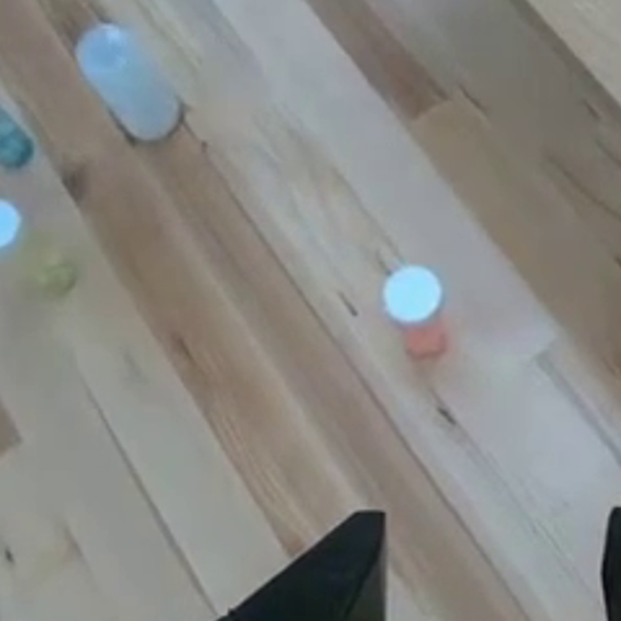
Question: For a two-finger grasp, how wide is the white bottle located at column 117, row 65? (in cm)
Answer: Something like 3.2 centimeters.

